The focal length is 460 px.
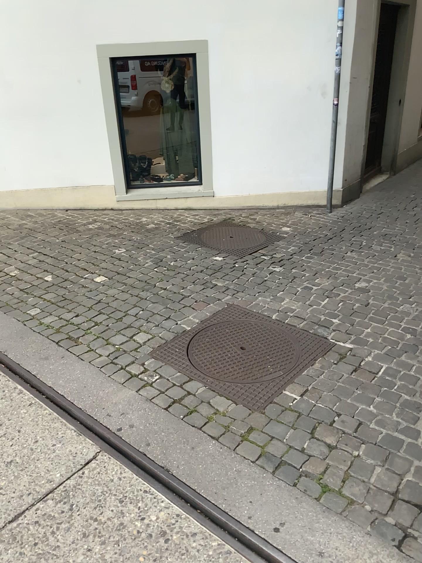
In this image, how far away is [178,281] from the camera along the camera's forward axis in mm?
3656

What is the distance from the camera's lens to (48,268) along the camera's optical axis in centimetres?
391

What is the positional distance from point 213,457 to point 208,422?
0.23 m

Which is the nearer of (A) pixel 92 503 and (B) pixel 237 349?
(A) pixel 92 503

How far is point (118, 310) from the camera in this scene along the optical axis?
10.6ft

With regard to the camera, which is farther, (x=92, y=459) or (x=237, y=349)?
(x=237, y=349)

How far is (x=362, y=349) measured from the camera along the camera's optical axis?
107 inches

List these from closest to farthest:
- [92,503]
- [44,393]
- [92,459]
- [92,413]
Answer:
1. [92,503]
2. [92,459]
3. [92,413]
4. [44,393]

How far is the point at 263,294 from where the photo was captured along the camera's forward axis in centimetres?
344

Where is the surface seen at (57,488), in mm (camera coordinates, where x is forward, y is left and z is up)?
(1876, 618, -859)

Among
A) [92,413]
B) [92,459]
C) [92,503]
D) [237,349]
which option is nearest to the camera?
[92,503]

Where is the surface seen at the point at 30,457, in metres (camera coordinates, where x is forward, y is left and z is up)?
(2.03, 0.78, -0.80)

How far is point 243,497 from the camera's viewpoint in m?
1.78

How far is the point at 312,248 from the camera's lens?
4352 millimetres

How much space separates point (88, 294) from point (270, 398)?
5.61 ft

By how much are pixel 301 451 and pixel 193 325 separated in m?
1.22

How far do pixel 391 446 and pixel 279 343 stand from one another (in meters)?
0.95

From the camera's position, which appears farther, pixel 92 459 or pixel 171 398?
pixel 171 398

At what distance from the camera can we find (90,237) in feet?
15.0

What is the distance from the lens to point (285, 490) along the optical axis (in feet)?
5.94

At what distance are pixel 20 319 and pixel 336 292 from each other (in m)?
2.26

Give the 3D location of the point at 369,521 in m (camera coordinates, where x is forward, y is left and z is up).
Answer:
(1.68, -0.58, -0.89)

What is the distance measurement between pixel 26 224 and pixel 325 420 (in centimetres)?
396
